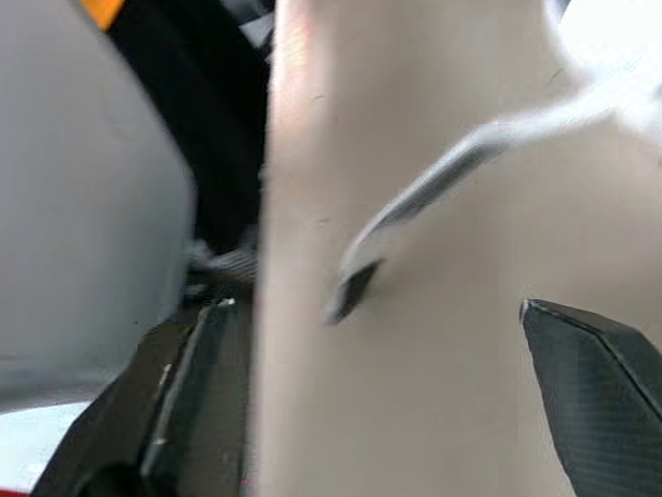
(1) Along the viewing direction, how far away is the surface at [374, 43]? Tell me briefly.
Solution: Maybe 23.6 cm.
(2) Depth of the surface at [650, 193] from the viewer? Tell me briefly.
Solution: The camera is 12.6 cm from the surface at [650, 193].
(3) What's the spatial distance between the surface at [650, 193] and the surface at [603, 212]? Tell me briefly.
Solution: Close to 1.2 cm.
(4) what is distance between the surface at [633, 462] and the surface at [318, 113]
Tell me briefly.
Solution: Around 19.7 cm, point to point.
